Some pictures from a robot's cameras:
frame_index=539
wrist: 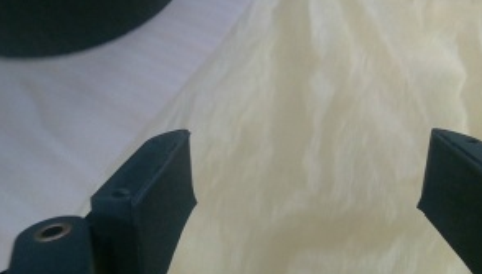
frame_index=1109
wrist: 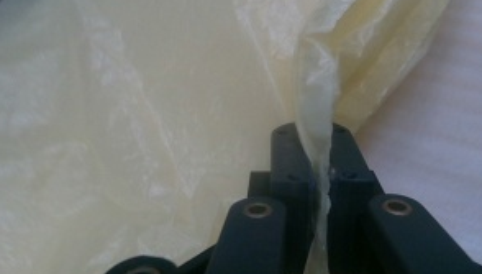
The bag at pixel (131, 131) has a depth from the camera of 140 mm.
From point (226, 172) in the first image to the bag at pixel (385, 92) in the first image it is 110 mm.
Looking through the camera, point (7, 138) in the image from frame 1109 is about 172 mm away.
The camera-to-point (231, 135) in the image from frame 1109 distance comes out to 131 mm.
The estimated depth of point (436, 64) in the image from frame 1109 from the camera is 142 mm.
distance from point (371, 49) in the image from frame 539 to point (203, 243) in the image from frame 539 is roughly 160 mm
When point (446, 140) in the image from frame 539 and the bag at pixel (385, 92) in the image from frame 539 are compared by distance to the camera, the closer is point (446, 140) in the image from frame 539.
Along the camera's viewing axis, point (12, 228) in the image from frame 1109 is 145 mm out.
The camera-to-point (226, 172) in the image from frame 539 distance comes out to 195 mm.
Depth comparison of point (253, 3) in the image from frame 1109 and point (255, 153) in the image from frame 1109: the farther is point (253, 3) in the image from frame 1109.
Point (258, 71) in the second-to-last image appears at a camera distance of 224 mm.
